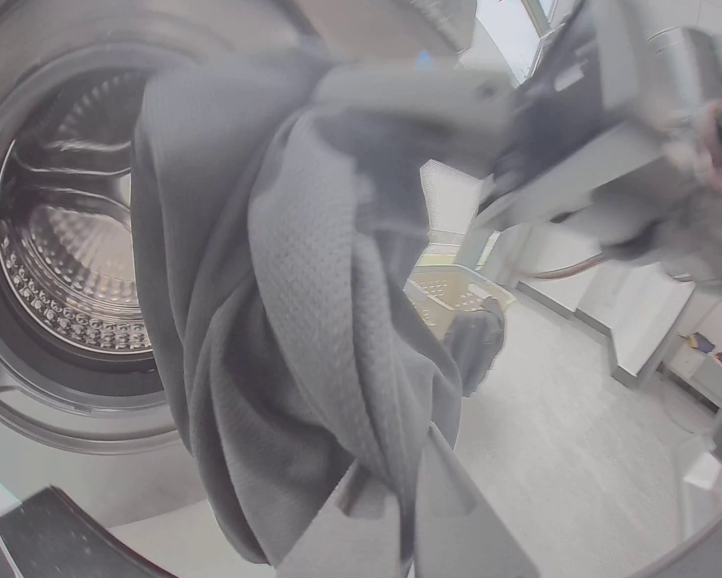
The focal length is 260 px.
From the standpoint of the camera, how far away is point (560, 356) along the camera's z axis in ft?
3.951

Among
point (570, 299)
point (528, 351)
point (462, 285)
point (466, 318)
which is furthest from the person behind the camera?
point (570, 299)

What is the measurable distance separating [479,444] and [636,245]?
76.9 cm

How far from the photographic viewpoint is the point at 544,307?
1938mm

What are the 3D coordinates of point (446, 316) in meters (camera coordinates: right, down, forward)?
(0.189, 0.063, 0.554)

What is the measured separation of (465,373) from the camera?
56.6 centimetres

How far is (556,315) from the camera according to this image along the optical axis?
1.856 meters

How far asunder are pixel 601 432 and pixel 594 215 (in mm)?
1258

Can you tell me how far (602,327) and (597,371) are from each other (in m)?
1.005

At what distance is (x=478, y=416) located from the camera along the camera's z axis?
724 mm

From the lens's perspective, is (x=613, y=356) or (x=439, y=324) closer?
(x=439, y=324)

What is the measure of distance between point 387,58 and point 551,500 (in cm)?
97.5

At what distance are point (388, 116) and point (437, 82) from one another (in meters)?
0.018

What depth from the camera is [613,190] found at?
0.173 feet

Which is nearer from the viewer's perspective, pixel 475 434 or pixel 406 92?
pixel 406 92

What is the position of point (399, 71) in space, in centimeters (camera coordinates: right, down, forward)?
(1.0, -6.9, 6.5)

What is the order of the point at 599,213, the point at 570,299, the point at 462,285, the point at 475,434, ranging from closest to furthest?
1. the point at 599,213
2. the point at 475,434
3. the point at 462,285
4. the point at 570,299

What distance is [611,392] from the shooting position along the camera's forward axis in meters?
0.967

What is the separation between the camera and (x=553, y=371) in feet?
3.429

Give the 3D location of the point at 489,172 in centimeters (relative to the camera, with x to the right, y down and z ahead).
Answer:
(4.4, -4.1, 7.8)

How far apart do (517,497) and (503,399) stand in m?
0.388

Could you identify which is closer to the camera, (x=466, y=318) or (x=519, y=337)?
(x=466, y=318)

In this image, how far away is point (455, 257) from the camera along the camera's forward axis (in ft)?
6.359
